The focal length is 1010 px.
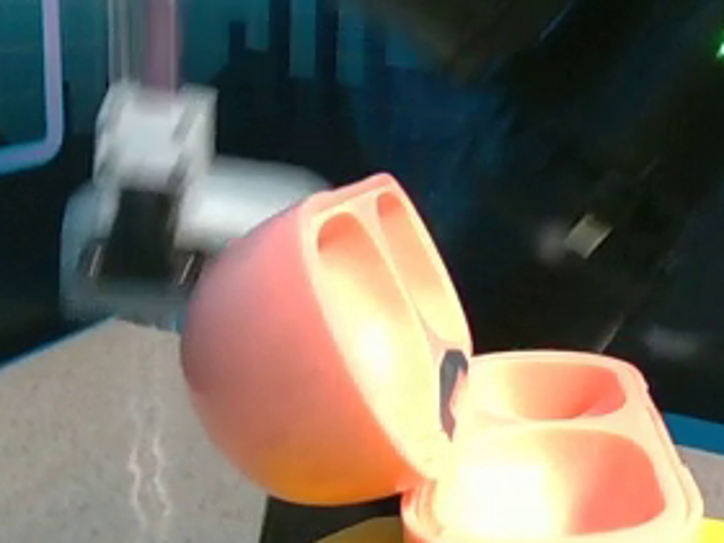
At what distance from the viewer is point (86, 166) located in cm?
87.9

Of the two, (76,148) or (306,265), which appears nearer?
(306,265)

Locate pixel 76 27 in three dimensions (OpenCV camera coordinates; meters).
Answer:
(-0.222, -0.195, 0.837)

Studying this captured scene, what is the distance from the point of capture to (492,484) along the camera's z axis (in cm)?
7.7

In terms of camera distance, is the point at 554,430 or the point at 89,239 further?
the point at 89,239

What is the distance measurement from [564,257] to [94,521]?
45.8cm

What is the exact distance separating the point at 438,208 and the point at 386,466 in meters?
0.168

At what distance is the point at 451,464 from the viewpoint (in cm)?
7.6

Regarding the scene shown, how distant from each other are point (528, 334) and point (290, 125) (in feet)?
2.112

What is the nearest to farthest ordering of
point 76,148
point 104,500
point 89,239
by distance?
1. point 89,239
2. point 104,500
3. point 76,148

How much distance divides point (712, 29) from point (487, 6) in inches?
1.89

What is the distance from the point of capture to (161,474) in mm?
658

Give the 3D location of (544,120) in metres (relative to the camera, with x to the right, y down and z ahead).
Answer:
(0.041, -0.034, 0.221)

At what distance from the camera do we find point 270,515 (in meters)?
0.235

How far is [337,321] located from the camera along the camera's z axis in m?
0.073

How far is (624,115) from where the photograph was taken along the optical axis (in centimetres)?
21.0

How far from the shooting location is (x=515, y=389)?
0.091 meters

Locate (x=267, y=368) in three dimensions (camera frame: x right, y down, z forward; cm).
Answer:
(-0.6, 0.7, 7.4)

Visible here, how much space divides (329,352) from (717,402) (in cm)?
72.1

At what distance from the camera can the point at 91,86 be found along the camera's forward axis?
86.6 cm

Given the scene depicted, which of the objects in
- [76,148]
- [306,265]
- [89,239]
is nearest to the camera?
[306,265]

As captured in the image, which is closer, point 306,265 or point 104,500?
point 306,265
